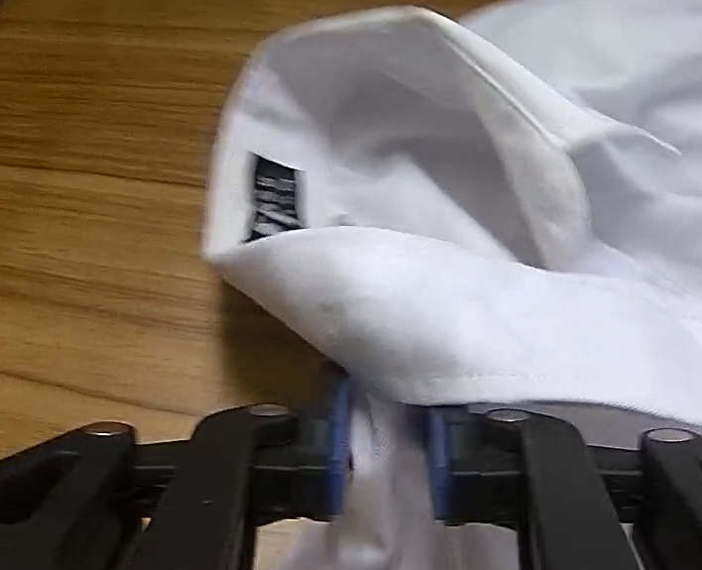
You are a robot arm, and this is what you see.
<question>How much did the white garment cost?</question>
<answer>The photo doesn't show what the garment cost, so I can't tell.</answer>
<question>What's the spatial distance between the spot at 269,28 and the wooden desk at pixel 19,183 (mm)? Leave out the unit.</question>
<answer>121</answer>
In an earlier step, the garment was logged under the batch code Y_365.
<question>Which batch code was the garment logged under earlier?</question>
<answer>Y_365</answer>
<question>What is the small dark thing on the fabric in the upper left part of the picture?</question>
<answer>A black clothing label</answer>
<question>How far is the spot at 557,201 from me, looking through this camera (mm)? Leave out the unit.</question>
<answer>194</answer>
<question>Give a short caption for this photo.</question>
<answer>Robot gripper handling a white shirt</answer>
